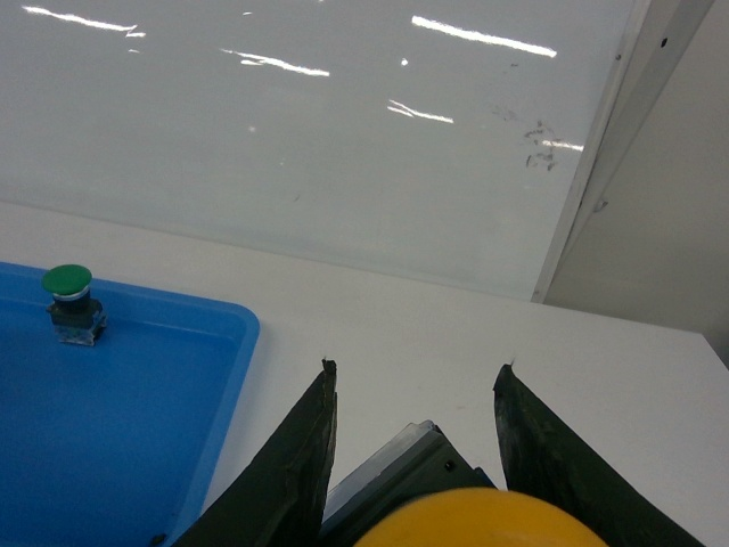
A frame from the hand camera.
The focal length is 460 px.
Estimate the distance between the camera and the spot at pixel (444,409).
=> 48.2 cm
Judging by depth only, is the spot at pixel (174,276) nearer to the viewer than the spot at pixel (220,475)? Return a boolean.
=> False
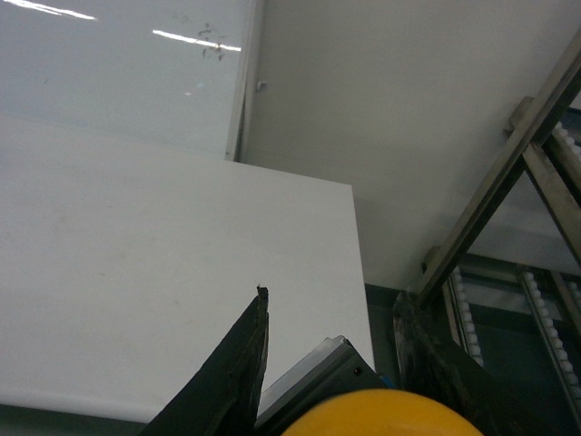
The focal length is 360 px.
Estimate the distance between the camera and the spot at pixel (35,335).
=> 39.0 cm
Judging by depth only, is the spot at pixel (429,308) nearer to the viewer than the spot at pixel (149,133)? Return a boolean.
=> False
